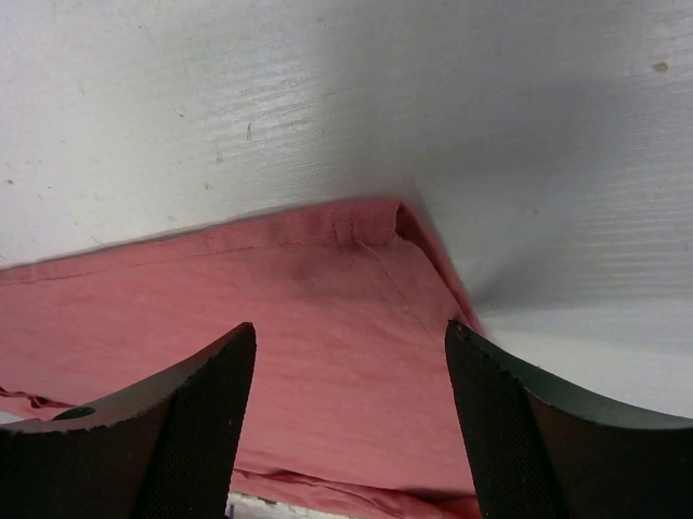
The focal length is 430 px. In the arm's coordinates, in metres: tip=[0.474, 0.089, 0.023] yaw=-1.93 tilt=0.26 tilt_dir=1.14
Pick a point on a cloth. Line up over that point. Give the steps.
Cloth: pixel (348, 291)
Spot straight below the gripper: (357, 298)
Error right in the image ≈ -0.003 m
Error up in the image ≈ 0.003 m
Image right, in the arm's axes = (cos(yaw), sin(yaw)) = (cos(-1.93), sin(-1.93)) = (-0.352, -0.936)
Image up, in the arm's axes = (-sin(yaw), cos(yaw)) = (0.936, -0.352)
Move = error right * image right + error up * image up = -0.003 * (-0.352, -0.936) + 0.003 * (0.936, -0.352) = (0.004, 0.002) m
Goal = tip + move = (0.474, 0.089) + (0.004, 0.002) = (0.478, 0.091) m
Length of the move = sqrt(0.004^2 + 0.002^2) = 0.004 m
Lined up before the move (within 0.02 m)? 0.004 < 0.02, so yes
